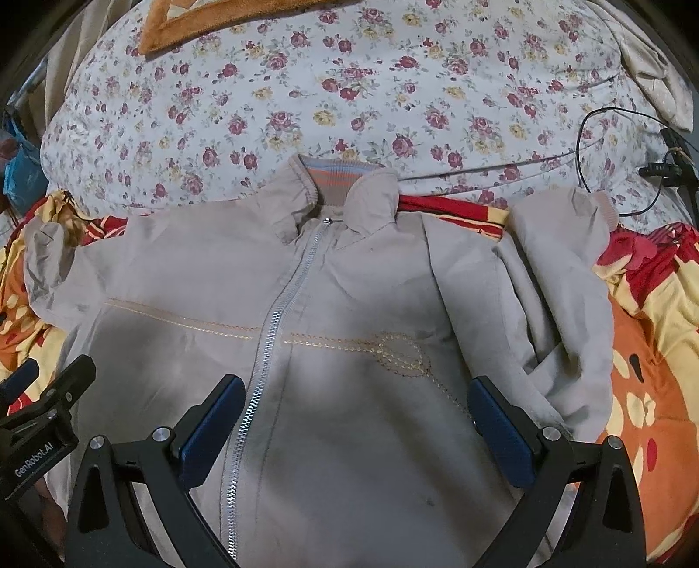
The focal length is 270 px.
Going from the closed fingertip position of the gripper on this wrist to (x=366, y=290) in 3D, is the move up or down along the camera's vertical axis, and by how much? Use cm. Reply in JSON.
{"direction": "up", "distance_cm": 4.3}

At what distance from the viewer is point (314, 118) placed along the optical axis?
0.928 ft

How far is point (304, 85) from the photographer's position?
0.891 ft

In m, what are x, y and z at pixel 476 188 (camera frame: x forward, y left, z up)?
(0.309, -0.162, 0.146)

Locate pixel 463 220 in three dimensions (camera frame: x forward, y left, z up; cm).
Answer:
(30.4, -13.5, 9.7)

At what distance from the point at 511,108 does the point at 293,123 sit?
0.304 metres

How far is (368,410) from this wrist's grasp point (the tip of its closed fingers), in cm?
3.0

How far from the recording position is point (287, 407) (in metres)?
0.144

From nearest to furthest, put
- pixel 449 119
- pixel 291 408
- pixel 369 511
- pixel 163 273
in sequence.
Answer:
pixel 369 511, pixel 291 408, pixel 163 273, pixel 449 119

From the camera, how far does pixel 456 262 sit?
0.645ft

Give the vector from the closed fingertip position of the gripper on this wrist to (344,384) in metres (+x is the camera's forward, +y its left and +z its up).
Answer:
(0.023, 0.007, -0.014)

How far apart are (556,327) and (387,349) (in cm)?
12.3

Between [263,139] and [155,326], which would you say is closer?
[155,326]

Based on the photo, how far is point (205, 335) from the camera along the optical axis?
175mm

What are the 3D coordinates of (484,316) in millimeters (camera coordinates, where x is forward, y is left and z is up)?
(153, -81, -11)

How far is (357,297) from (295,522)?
0.519ft

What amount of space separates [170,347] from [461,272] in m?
0.225

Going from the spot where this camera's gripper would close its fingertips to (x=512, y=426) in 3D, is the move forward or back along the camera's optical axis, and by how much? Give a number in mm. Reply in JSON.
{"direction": "back", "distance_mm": 60}

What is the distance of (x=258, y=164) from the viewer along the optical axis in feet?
1.013

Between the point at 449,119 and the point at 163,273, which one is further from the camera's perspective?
the point at 449,119

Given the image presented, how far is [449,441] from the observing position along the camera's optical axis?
12.6cm

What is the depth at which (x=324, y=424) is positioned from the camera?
0.450 feet

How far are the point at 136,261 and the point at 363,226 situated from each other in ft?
0.822

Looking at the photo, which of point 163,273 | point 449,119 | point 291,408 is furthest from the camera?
point 449,119

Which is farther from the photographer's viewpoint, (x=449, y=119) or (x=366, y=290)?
(x=449, y=119)

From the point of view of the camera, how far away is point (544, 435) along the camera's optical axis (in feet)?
0.198

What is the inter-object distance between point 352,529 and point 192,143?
0.461 meters
